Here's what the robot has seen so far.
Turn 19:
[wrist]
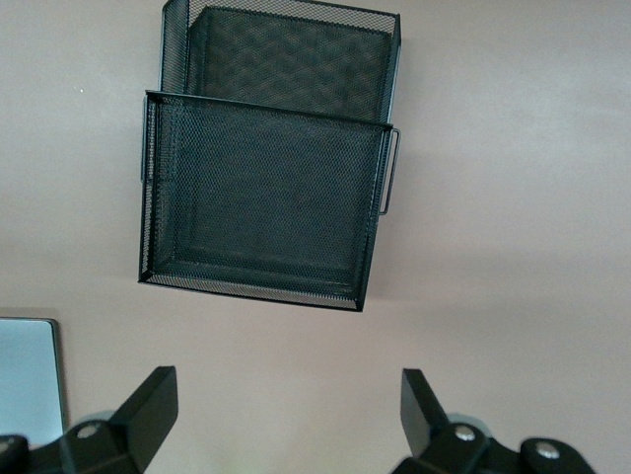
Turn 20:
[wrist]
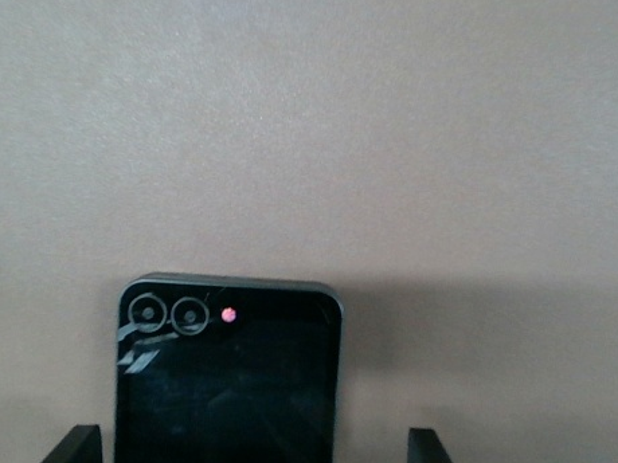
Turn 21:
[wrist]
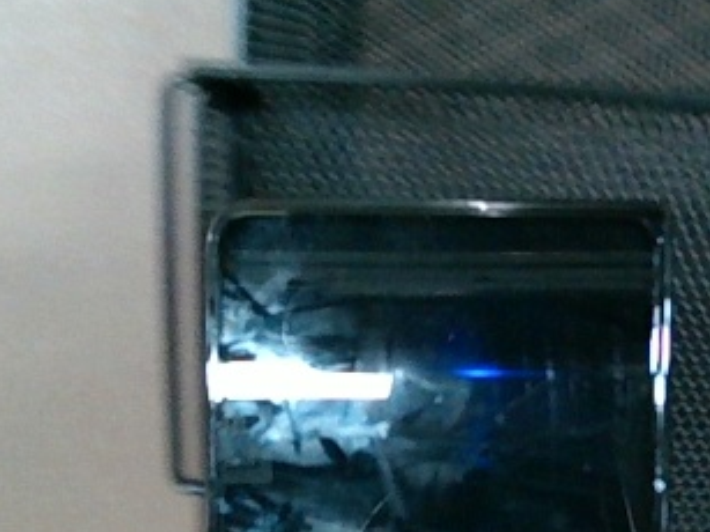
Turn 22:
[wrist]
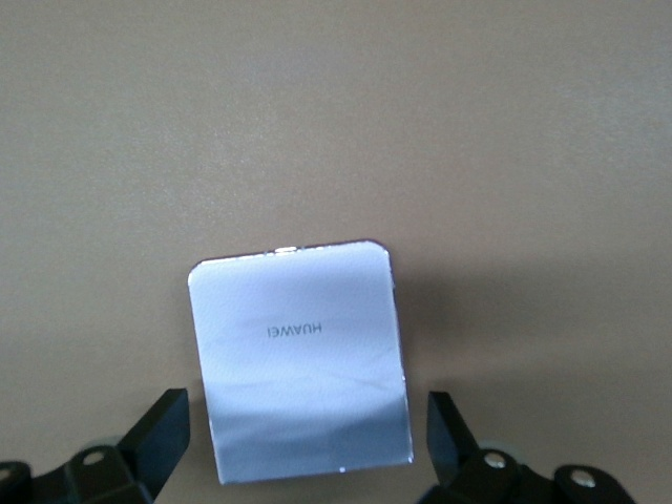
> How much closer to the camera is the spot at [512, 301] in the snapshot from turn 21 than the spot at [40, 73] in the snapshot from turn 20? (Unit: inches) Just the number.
1.4
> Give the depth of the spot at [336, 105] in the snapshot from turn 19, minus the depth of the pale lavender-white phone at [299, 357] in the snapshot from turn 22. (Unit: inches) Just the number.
14.6
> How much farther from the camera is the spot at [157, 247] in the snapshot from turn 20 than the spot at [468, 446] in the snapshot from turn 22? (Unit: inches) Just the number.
2.3
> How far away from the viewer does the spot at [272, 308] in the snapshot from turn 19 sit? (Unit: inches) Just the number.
22.6
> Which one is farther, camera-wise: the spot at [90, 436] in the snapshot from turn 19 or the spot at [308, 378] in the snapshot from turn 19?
spot at [308, 378] in the snapshot from turn 19
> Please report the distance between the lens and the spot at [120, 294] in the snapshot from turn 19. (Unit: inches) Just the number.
22.6
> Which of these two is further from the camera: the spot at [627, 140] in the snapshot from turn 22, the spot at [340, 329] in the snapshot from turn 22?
spot at [627, 140] in the snapshot from turn 22
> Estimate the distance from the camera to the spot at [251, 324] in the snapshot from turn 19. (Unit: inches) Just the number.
22.8
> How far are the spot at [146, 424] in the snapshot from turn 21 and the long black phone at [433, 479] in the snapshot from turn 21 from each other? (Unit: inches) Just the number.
9.1
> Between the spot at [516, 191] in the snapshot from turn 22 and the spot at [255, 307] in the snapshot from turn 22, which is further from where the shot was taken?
spot at [516, 191] in the snapshot from turn 22
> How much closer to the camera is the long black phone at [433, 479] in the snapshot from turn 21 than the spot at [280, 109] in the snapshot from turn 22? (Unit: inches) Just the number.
1.0
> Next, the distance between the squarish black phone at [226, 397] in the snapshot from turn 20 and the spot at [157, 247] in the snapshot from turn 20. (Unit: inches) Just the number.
2.2
